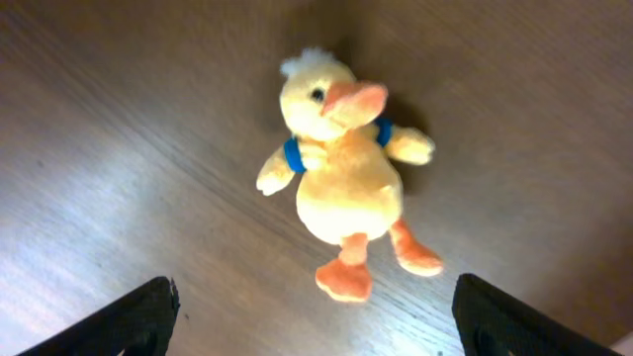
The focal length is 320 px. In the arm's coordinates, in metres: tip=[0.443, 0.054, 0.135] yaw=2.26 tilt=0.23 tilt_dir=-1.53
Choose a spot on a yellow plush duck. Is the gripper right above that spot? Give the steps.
Yellow plush duck: pixel (339, 147)
Where the gripper would land: (344, 192)
Error right in the image ≈ -0.006 m
Error up in the image ≈ 0.021 m
Image right, in the arm's axes = (cos(yaw), sin(yaw)) = (cos(2.26), sin(2.26)) = (-0.636, 0.772)
Image up, in the arm's axes = (-sin(yaw), cos(yaw)) = (-0.772, -0.636)
Move = error right · image right + error up · image up = -0.006 · (-0.636, 0.772) + 0.021 · (-0.772, -0.636) = (-0.012, -0.018) m
Target = tip + move = (0.443, 0.054) + (-0.012, -0.018) = (0.431, 0.036) m
Length of the move = √((-0.012)² + (-0.018)²) = 0.022 m
Lined up (within 0.02 m)? 0.022 ≥ 0.02, so no
